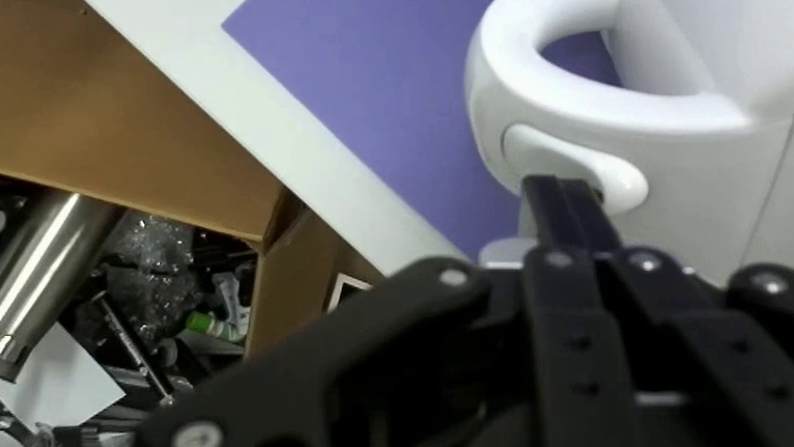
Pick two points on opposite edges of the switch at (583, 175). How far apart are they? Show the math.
Physical span ≈ 3.8 cm
Edges: (501, 147), (646, 197)
Span in pixels = √((646 - 501)² + (197 - 147)²) = 153 px
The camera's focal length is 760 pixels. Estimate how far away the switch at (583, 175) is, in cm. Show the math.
Depth = focal length × physical span / span in pixels = 760 × 3.8 / 153 = 18.9 cm
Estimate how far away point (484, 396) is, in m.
0.125
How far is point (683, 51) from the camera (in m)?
0.214
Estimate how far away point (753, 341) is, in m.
0.099
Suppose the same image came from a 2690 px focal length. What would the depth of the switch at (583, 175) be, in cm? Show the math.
Depth = focal length × physical span / span in pixels = 2690 × 3.8 / 153 = 66.8 cm
